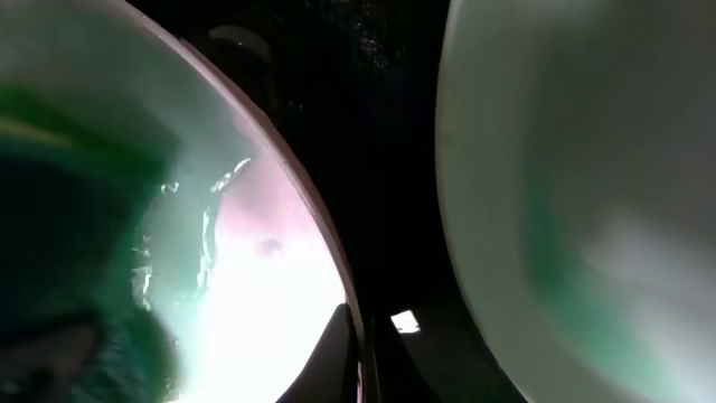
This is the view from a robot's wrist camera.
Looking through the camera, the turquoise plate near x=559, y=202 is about 3.1 inches away.
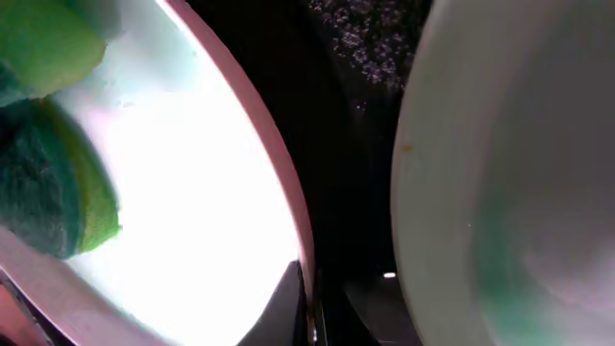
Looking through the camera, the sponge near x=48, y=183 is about 4.7 inches away.
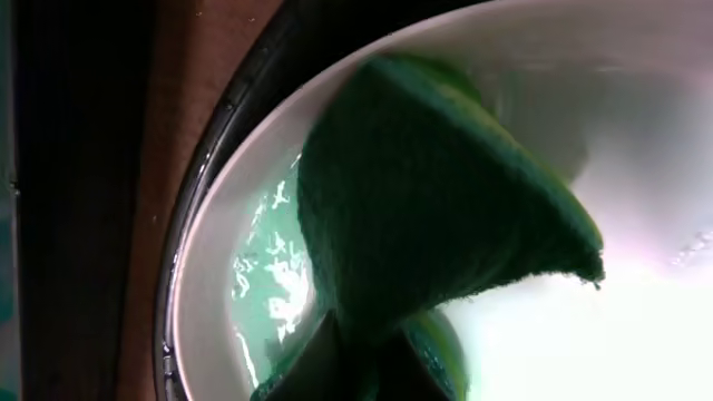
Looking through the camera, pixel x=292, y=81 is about 3.4 inches away.
